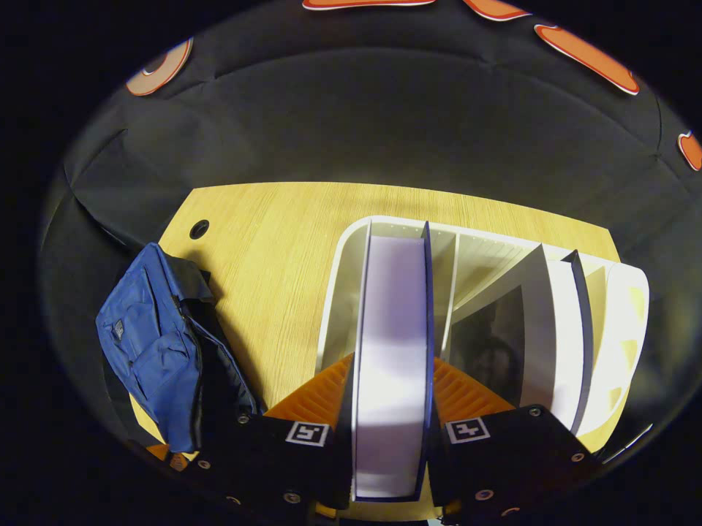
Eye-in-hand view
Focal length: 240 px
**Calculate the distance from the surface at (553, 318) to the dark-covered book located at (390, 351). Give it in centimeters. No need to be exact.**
8

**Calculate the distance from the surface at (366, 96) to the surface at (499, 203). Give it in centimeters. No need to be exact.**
35

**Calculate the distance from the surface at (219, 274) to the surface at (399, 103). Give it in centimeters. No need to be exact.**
42

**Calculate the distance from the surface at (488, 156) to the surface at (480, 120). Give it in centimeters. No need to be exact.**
8

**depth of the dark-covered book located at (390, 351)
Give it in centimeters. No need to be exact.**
10

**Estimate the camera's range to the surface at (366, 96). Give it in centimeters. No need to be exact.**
21

